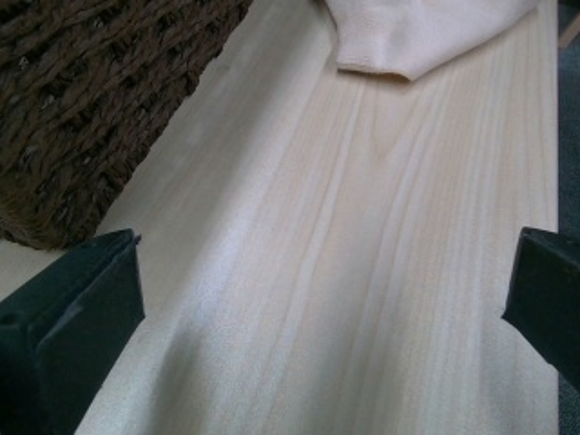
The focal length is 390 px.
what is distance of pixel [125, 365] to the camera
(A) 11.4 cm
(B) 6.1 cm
(A)
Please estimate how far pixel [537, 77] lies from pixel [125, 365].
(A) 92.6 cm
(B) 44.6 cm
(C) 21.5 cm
(C)
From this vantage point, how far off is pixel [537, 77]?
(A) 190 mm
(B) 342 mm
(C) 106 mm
(A)
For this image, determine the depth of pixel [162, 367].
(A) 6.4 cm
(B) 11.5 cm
(B)
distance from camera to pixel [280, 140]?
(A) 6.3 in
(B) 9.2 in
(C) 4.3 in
(A)
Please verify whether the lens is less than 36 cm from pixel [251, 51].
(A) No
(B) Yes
(B)
